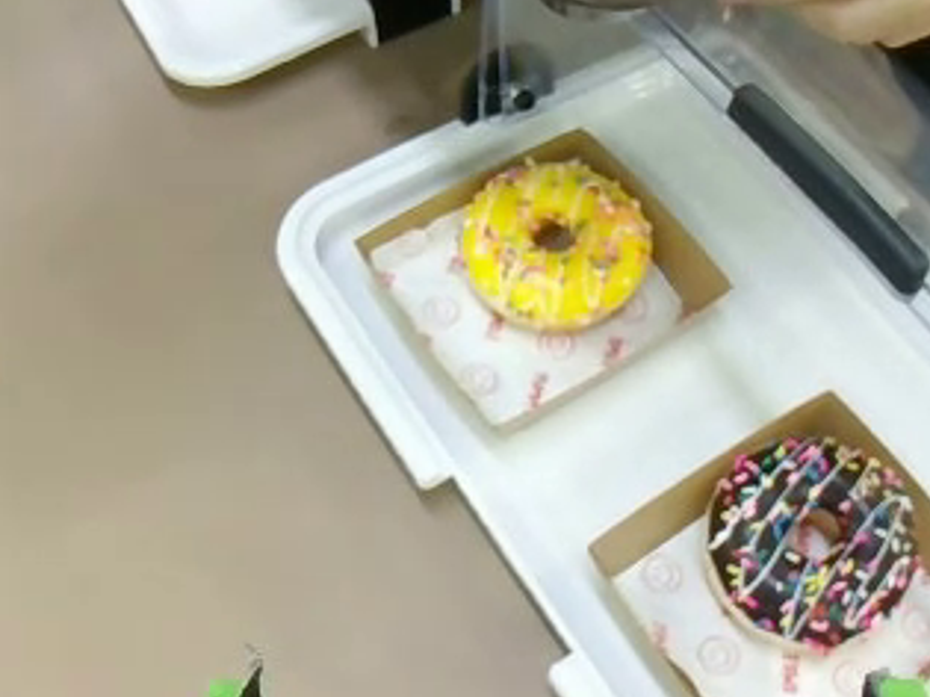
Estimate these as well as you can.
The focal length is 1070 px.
Prompt: Is the yellow donut at (x=556, y=243) more than 0.07 metres in width?
Response: Yes.

Prompt: I'd like the distance from the camera to the yellow donut at (x=556, y=243). [m]
Response: 0.524 metres.

